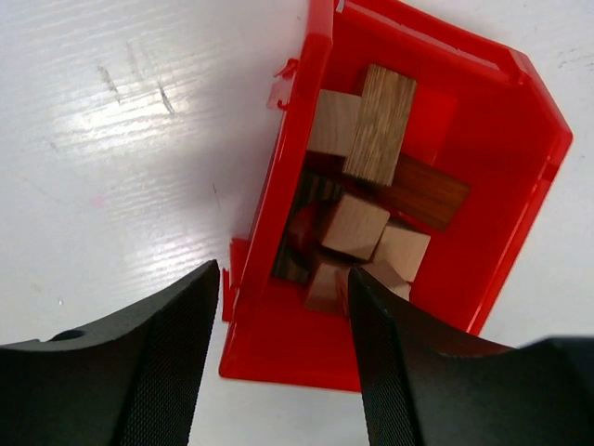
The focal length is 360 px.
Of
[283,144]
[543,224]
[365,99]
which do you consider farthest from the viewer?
[543,224]

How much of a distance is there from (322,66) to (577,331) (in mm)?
316

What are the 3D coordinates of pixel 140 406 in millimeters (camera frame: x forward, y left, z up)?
(77, 33, -39)

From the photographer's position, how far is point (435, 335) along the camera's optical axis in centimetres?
7.6

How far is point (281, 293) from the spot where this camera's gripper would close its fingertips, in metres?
0.07

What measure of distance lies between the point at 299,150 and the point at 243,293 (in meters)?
0.06

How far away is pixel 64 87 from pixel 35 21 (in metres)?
0.03

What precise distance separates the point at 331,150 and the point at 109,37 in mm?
121

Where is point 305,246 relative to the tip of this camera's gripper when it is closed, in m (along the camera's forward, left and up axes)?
(0.066, -0.012, 0.005)

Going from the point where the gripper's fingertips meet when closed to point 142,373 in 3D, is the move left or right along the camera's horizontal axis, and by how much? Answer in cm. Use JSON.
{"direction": "left", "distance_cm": 2.7}

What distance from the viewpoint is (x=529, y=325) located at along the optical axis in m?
0.28

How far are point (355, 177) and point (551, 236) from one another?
0.558 feet

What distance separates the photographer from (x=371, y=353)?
0.10 meters

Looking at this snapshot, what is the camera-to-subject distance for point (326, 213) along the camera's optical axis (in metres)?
0.20

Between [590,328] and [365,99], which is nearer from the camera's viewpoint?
[365,99]

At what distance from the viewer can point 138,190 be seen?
20.0 centimetres

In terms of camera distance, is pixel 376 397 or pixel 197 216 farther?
pixel 197 216

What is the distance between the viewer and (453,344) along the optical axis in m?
0.07

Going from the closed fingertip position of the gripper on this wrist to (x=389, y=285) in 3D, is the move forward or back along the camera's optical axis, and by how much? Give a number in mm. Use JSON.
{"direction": "forward", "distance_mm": 28}

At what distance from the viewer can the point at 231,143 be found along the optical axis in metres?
0.20

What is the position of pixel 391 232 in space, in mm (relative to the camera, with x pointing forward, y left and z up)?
(201, -53, -4)

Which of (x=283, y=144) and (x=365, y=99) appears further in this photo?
(x=365, y=99)

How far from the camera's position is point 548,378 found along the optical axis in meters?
0.04

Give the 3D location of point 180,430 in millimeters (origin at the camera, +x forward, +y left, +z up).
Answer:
(104, 33, -59)

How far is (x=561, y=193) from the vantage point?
251 mm

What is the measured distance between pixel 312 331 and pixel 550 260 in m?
0.20

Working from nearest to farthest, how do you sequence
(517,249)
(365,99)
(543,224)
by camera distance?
(517,249)
(365,99)
(543,224)
